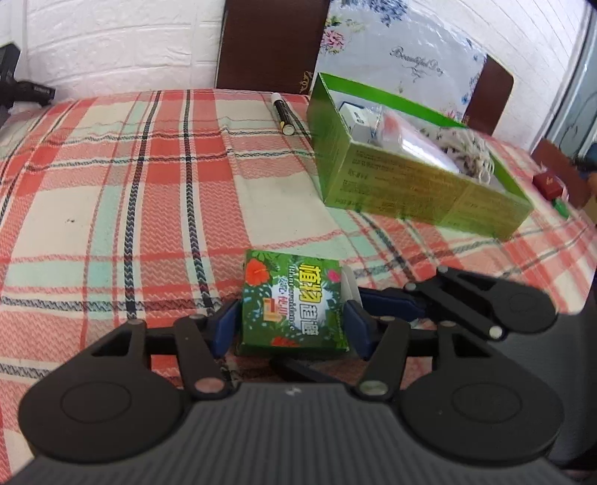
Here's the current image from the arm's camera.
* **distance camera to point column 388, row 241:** 0.232 m.
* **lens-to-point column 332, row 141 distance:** 0.242 m.
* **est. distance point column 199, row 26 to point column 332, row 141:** 0.337 m.
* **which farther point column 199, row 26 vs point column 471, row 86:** Point column 471, row 86.
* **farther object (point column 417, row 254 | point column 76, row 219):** Point column 417, row 254.
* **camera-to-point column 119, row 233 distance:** 0.180 m.
